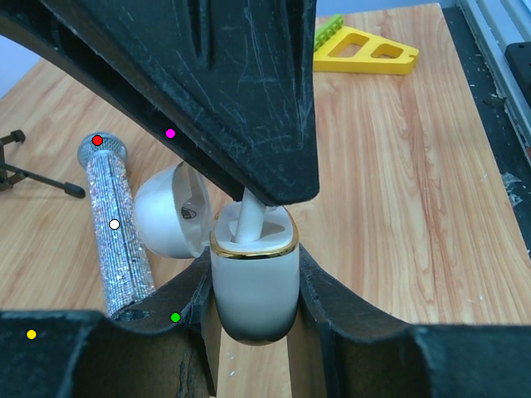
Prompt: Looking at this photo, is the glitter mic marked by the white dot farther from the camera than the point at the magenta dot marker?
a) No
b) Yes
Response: b

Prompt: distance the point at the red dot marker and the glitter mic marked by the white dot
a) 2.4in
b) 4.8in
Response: b

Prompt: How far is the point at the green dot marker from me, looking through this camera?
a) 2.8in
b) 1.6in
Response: a

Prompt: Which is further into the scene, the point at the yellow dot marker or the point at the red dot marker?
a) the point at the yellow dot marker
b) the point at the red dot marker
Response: b

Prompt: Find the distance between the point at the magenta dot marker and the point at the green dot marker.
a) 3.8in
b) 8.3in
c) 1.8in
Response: c

